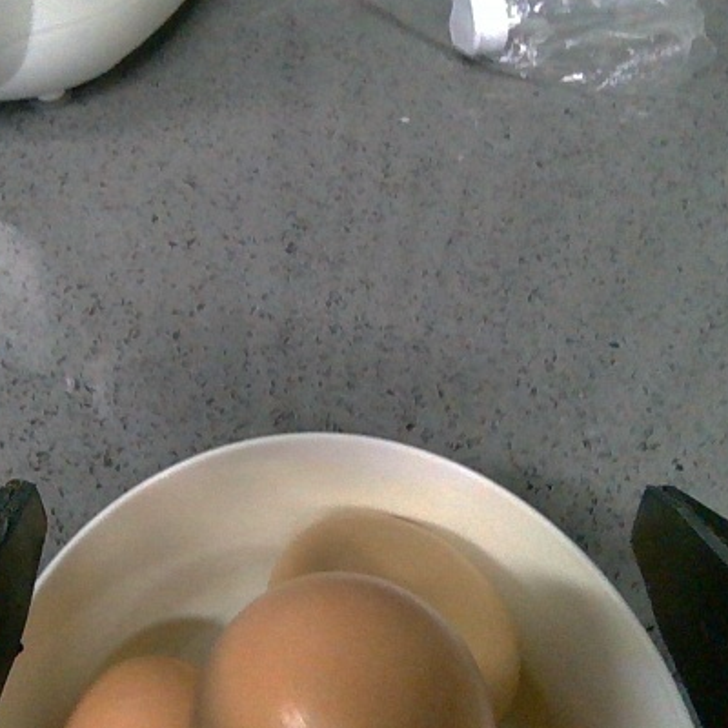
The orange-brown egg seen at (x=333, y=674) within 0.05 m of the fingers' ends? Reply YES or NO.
YES.

